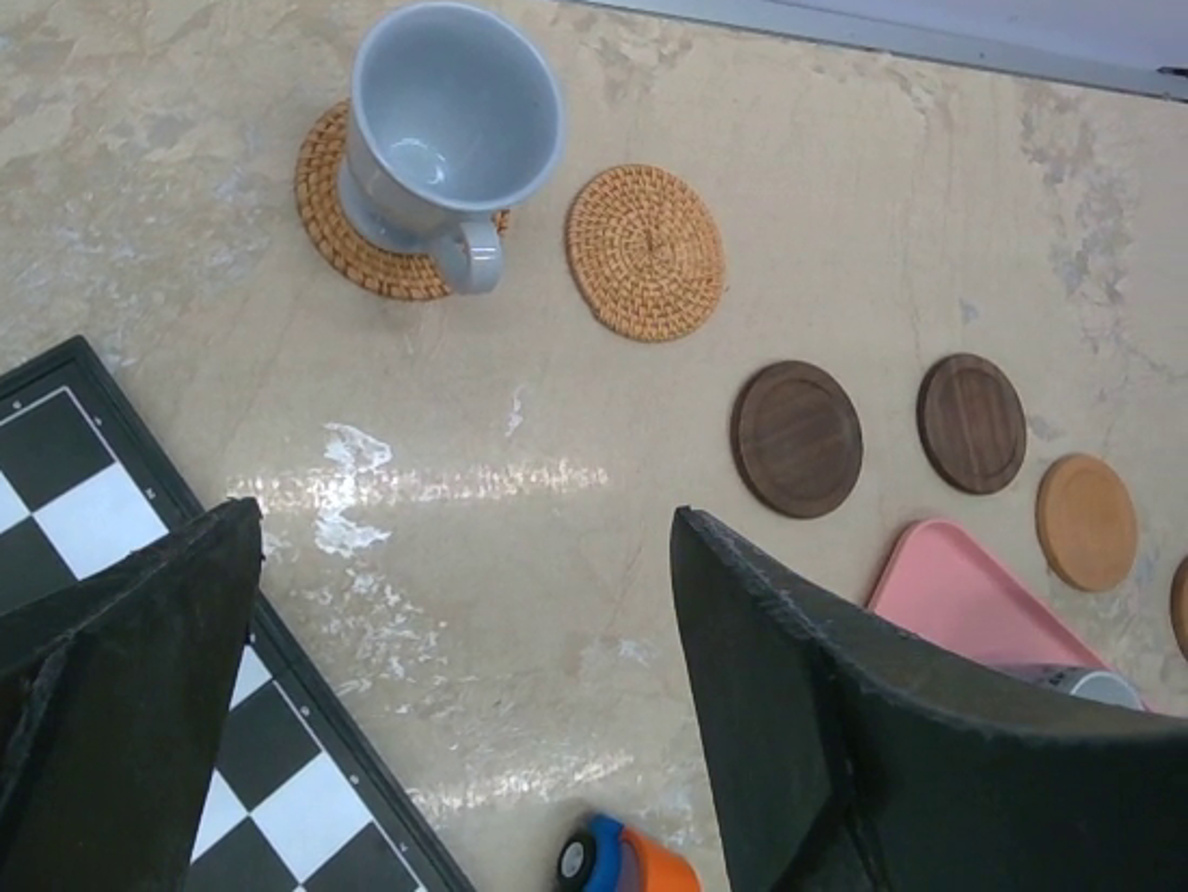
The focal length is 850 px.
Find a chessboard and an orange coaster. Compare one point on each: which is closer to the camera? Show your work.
Chessboard: pixel (37, 480), depth: about 31.9 cm
Orange coaster: pixel (1085, 512), depth: about 55.6 cm
Compare the depths: 31.9 < 55.6
Closer: chessboard
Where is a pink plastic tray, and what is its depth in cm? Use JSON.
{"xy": [945, 590], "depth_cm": 50.3}
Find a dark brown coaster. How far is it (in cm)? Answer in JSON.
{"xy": [795, 428], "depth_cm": 47.7}
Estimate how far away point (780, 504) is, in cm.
46.4
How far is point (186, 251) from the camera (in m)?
0.375
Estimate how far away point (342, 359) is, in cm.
39.3
